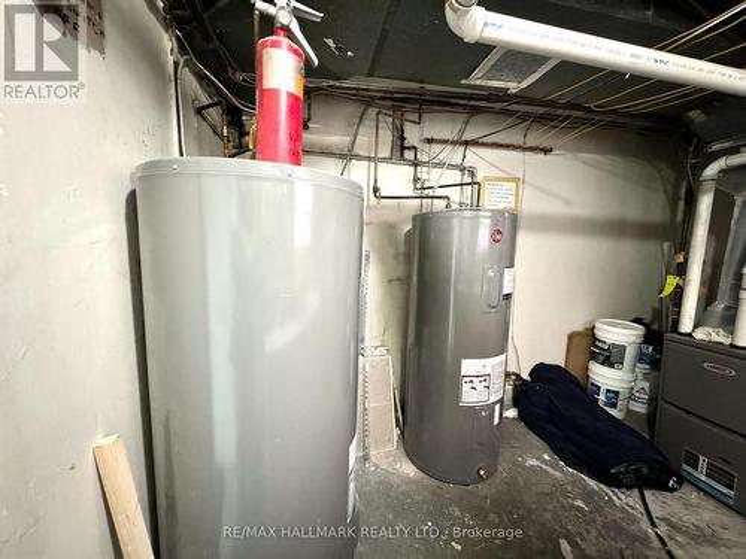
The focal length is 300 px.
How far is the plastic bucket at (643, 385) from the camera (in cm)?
215.6
